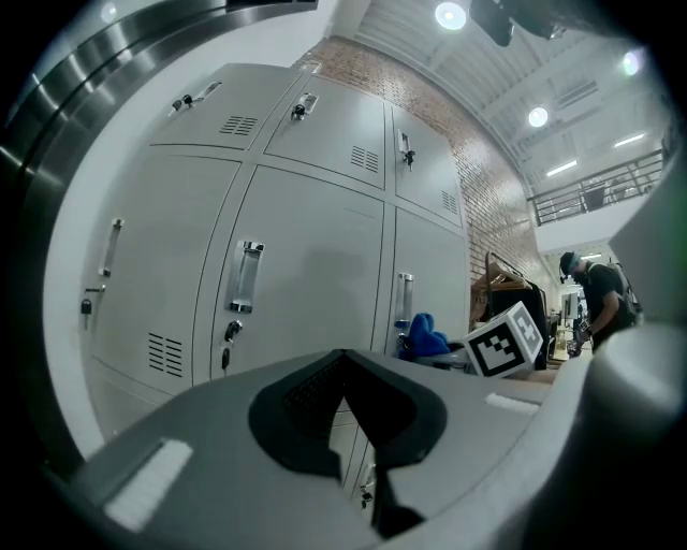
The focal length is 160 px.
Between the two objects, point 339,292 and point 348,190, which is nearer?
point 339,292

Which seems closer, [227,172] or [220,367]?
[220,367]

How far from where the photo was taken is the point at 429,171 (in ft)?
1.344

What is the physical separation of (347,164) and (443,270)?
334mm

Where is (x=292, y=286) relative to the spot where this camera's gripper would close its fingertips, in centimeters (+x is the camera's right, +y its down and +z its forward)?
(-8.8, -3.3, 13.5)

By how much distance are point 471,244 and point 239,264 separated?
1.904m

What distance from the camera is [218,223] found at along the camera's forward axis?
21.4 centimetres

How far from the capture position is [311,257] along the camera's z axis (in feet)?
0.854

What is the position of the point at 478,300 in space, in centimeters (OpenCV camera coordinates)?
(110.8, 22.4, 110.7)

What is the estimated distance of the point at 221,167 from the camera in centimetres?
22.0

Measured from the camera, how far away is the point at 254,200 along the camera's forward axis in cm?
23.8

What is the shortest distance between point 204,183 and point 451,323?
60.6 centimetres

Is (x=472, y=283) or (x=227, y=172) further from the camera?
(x=472, y=283)

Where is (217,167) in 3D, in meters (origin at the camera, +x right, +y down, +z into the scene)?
(-0.230, -0.193, 0.218)

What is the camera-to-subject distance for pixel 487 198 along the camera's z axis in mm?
1786

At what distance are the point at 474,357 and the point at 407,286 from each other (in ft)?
0.614

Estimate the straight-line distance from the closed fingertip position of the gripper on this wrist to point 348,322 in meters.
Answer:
0.161

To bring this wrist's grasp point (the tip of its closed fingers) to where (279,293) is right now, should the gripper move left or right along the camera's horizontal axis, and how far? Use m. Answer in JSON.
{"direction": "left", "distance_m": 0.106}

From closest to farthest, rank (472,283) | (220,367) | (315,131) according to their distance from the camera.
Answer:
(220,367) < (315,131) < (472,283)

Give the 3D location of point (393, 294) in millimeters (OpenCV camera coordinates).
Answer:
(96, 42, 305)

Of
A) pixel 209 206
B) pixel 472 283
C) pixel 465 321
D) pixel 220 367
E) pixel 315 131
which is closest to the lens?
pixel 220 367

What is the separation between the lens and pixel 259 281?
0.228 metres

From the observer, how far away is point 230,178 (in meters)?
0.225

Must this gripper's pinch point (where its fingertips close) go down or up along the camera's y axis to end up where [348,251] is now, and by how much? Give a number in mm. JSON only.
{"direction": "up", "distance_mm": 91}

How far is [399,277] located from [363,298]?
0.299ft

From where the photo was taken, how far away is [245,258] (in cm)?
22.4

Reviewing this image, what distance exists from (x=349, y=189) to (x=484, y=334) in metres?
0.321
